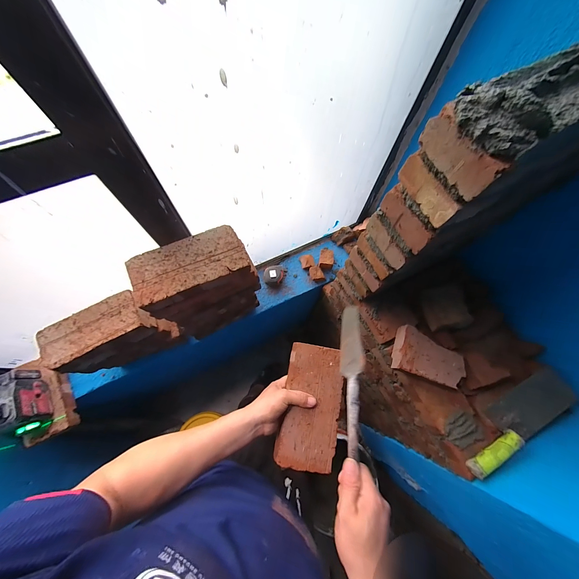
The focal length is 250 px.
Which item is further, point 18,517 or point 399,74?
point 399,74

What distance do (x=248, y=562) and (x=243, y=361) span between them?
3.571 ft

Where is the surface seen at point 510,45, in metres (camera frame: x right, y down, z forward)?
(0.350, -0.386, 0.388)

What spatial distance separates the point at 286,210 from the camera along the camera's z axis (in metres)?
0.659

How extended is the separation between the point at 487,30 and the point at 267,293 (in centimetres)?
74.7

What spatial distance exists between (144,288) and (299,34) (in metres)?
0.454

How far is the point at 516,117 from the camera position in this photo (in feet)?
0.759

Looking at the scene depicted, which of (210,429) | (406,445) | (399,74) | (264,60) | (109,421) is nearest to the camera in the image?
(264,60)

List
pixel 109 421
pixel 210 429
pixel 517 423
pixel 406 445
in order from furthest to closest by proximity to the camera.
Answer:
1. pixel 109 421
2. pixel 406 445
3. pixel 517 423
4. pixel 210 429

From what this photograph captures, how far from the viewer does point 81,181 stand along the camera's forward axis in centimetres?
40.2

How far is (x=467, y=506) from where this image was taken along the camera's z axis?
599 mm

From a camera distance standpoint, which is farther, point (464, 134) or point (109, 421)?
point (109, 421)

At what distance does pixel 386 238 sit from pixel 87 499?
0.536 m

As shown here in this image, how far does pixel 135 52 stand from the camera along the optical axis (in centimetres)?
27.1

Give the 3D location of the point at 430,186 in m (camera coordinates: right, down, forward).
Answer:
(0.185, -0.135, 0.320)

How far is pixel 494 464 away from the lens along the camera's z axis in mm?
498

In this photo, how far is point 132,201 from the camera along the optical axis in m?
0.421

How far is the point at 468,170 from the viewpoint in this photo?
265 millimetres

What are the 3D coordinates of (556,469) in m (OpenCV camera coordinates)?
(0.563, 0.378, 0.516)

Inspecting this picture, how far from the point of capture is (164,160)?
39.5cm

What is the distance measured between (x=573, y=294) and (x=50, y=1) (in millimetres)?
906

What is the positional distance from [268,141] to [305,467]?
59.6 cm

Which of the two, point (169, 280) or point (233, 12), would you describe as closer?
point (233, 12)
